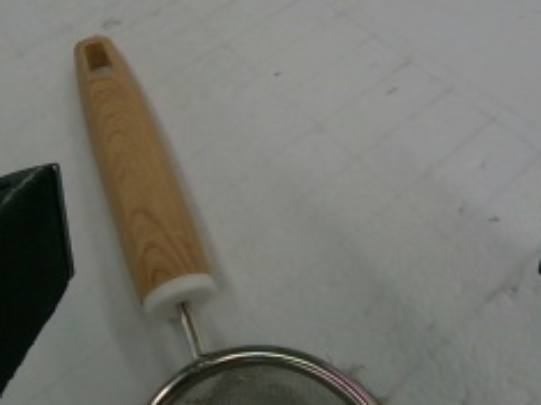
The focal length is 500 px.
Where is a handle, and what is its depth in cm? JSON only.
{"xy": [166, 265], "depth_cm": 13.8}
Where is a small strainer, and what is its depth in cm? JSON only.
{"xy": [263, 390], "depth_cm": 13.0}
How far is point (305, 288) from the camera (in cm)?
14.4
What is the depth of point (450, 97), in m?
0.179
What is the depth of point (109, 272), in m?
0.153
